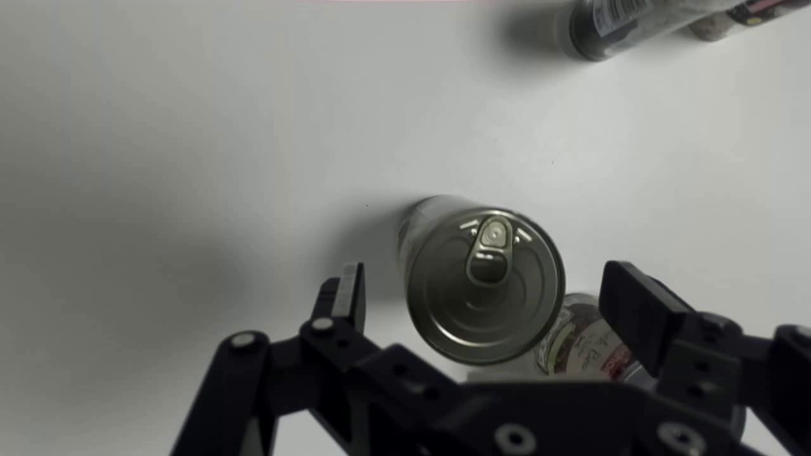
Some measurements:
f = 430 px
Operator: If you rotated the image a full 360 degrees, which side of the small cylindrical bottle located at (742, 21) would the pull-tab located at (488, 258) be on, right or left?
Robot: left
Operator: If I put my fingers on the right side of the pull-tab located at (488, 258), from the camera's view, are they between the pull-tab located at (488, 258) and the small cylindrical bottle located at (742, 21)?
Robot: yes
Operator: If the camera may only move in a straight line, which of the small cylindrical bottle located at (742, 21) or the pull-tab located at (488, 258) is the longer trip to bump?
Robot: the small cylindrical bottle
